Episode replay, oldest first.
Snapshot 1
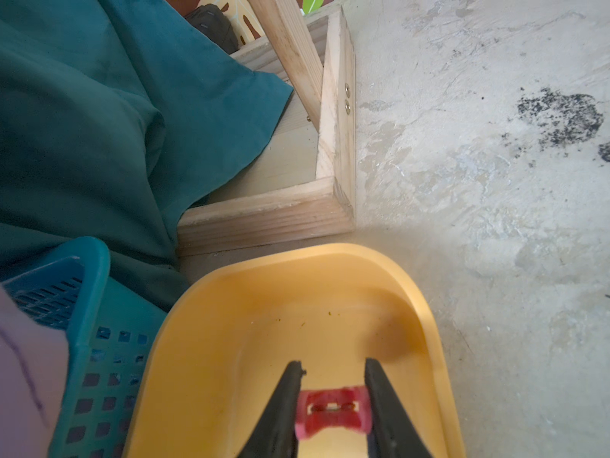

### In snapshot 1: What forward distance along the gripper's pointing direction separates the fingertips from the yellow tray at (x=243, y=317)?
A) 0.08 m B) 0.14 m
A

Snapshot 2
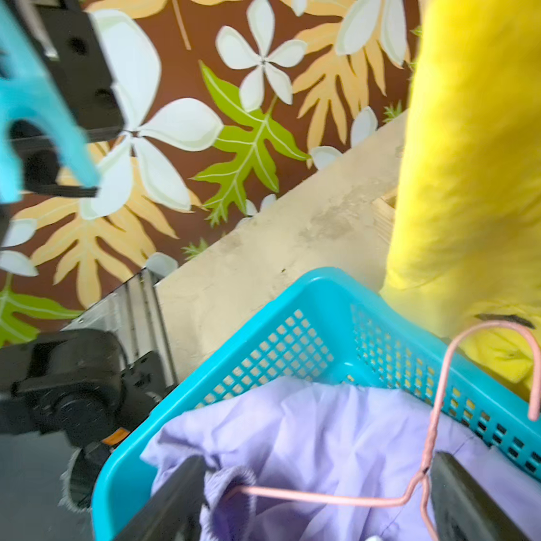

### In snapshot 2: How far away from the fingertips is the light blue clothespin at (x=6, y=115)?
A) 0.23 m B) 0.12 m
B

